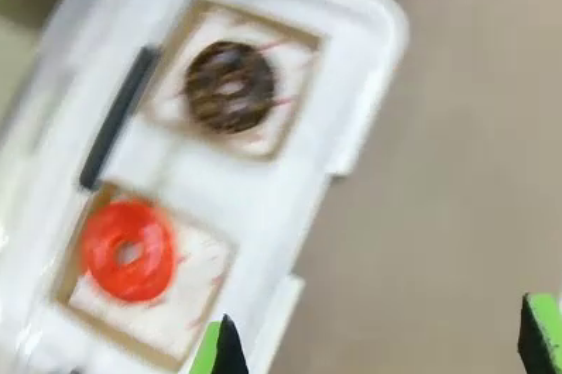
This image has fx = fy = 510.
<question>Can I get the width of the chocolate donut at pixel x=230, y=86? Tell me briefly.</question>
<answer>About 3.3 inches.</answer>
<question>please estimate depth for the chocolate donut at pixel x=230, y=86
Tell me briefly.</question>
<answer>Roughly 18.1 inches from the viewpoint.</answer>
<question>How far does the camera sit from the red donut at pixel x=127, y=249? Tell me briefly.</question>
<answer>16.9 inches or so.</answer>
